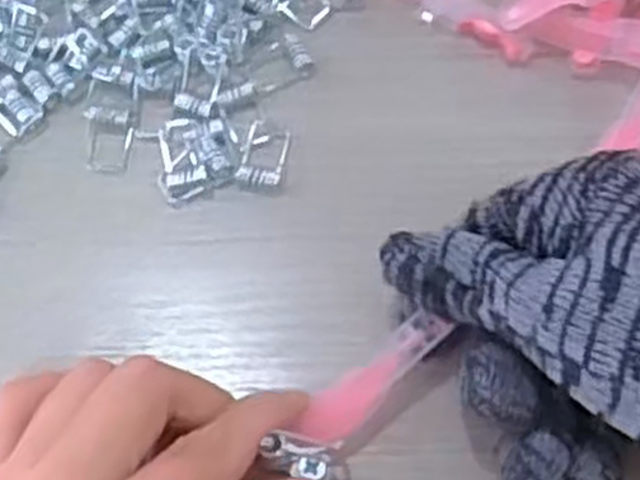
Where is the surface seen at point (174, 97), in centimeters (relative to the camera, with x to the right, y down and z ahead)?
(-4.9, -4.8, 32.6)

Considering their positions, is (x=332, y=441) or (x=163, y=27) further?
(x=163, y=27)

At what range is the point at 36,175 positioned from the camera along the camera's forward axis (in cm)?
31.9

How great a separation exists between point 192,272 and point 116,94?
67mm

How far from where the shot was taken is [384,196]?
1.051 feet

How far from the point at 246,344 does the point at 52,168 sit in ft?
0.292

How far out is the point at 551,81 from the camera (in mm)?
335

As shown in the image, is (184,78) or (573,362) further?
(184,78)

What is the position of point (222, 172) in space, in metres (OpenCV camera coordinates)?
(-0.031, -0.022, 0.316)

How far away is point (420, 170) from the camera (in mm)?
325

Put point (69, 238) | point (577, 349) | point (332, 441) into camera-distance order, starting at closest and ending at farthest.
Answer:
point (577, 349) < point (332, 441) < point (69, 238)

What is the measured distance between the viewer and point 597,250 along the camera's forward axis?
0.242 m

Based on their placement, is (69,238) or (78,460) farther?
(69,238)

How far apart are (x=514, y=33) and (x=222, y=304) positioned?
0.427ft

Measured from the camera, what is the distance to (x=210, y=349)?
11.74 inches

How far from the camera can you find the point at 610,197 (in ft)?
0.807

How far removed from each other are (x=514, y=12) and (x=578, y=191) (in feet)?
0.313

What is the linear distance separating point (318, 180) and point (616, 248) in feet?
0.364

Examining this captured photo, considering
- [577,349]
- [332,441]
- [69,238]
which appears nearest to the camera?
[577,349]

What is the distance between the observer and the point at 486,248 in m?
0.265

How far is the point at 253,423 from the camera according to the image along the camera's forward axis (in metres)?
0.261

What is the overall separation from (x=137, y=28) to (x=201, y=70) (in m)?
0.028

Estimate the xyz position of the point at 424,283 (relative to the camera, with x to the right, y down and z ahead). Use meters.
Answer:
(0.028, 0.012, 0.269)
